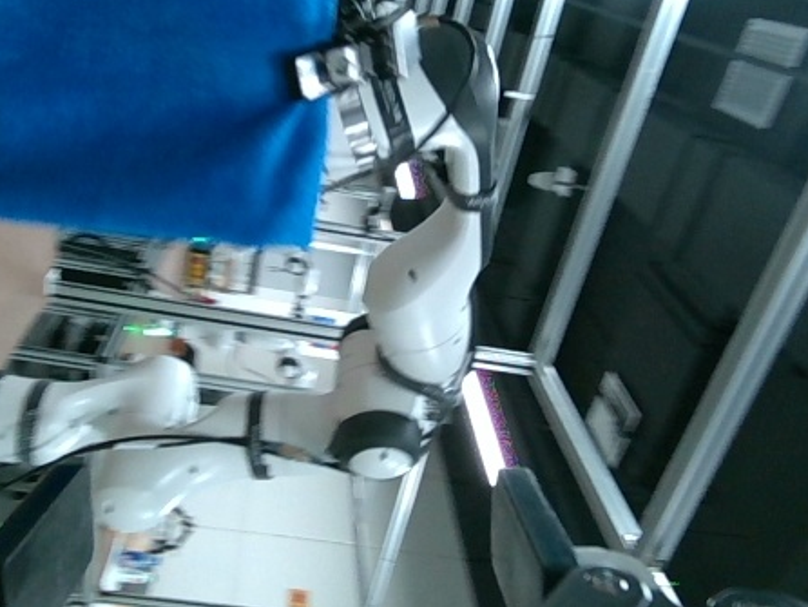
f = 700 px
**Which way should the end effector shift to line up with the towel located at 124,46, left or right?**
left

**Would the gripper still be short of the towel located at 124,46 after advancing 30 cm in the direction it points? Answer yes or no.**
no

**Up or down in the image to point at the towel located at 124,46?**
up

